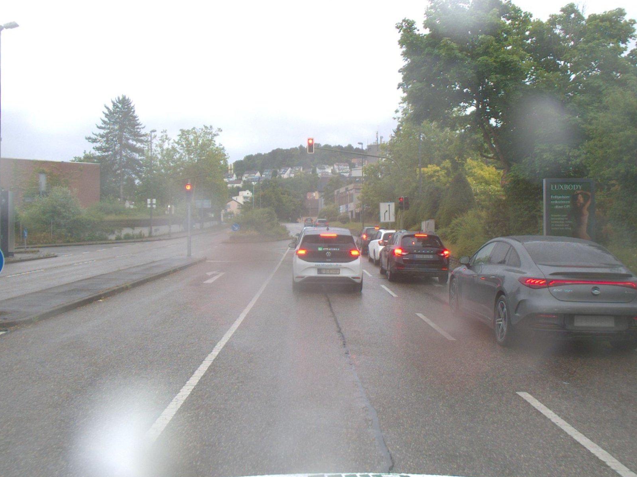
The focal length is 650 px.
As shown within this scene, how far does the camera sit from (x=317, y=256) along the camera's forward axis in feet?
51.2

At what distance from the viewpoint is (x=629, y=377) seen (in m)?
7.11

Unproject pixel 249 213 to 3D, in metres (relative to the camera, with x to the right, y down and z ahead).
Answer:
(-5.46, -1.89, 51.42)

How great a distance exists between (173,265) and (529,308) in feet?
55.6

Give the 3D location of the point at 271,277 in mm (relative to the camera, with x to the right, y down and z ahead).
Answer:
(-1463, 1162, 20080)

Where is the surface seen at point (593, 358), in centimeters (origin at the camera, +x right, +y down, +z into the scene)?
(345, 143, 808)

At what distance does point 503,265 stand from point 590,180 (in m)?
9.79

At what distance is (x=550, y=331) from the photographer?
8.19 meters

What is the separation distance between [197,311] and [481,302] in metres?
5.28

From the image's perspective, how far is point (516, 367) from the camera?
7.50 metres

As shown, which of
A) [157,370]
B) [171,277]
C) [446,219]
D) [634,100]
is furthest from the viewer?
[446,219]

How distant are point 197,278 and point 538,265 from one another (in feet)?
43.1

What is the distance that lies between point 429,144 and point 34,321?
196ft

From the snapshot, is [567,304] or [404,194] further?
[404,194]

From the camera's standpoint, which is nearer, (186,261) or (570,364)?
(570,364)

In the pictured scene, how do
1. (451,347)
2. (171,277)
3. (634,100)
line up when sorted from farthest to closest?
(171,277)
(634,100)
(451,347)

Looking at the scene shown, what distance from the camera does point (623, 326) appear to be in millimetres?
8067

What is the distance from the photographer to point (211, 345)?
858 cm

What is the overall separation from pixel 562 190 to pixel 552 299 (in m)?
10.7

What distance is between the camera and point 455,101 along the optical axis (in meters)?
24.2

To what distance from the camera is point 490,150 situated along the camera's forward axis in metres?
28.5

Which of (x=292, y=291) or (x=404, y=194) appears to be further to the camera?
(x=404, y=194)

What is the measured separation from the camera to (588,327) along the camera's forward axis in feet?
26.4
